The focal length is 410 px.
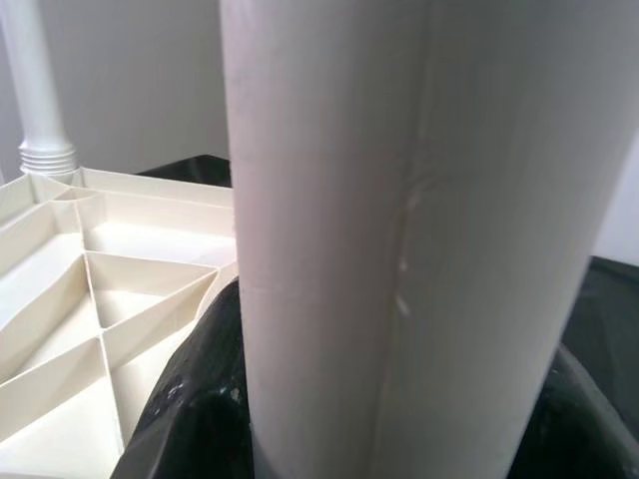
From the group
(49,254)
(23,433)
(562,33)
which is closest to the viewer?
(562,33)

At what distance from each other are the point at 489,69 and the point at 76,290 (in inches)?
13.25

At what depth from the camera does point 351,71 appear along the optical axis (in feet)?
0.139

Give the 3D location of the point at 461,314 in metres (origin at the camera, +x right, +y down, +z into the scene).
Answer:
(0.019, 0.011, 0.052)

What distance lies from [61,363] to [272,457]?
237mm

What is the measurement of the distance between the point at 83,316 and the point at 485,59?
31.6cm

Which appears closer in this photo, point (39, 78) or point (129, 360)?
point (129, 360)

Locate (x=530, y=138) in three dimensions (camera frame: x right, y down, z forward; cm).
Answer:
(2.4, -1.1, 4.4)

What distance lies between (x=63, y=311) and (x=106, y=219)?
0.127m

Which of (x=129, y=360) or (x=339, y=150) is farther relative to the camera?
(x=129, y=360)

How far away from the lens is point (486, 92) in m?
0.042

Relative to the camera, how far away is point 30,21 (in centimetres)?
37.1

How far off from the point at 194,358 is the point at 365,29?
5.1 centimetres

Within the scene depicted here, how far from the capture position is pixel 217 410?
0.057m

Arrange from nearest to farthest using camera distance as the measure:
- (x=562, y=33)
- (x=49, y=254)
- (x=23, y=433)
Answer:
(x=562, y=33) → (x=23, y=433) → (x=49, y=254)

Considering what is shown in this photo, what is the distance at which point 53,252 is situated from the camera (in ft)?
1.139

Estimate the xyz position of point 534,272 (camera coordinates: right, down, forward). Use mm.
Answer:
(28, 5, 52)

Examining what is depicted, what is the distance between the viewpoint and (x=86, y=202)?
1.281 feet

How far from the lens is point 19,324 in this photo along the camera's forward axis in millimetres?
268

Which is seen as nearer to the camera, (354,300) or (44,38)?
(354,300)

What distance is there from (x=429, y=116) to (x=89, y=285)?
1.082 ft

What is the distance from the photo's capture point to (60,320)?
0.279 meters

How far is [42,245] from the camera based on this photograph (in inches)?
13.89
